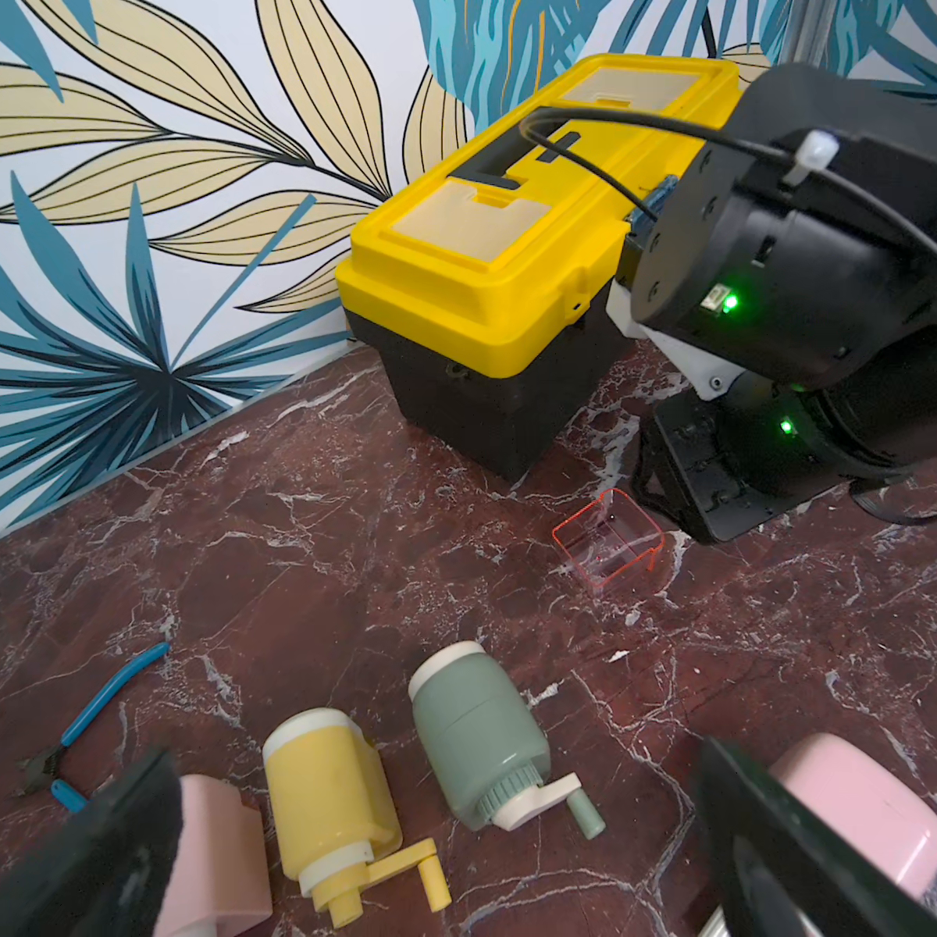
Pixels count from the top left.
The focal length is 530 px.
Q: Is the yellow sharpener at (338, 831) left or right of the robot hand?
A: Left
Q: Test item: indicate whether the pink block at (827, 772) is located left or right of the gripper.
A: Right
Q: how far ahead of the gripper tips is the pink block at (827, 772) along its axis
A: 84mm
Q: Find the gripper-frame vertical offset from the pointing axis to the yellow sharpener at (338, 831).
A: Down 167mm
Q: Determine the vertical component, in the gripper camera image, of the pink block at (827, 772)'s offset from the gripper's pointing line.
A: Down 126mm
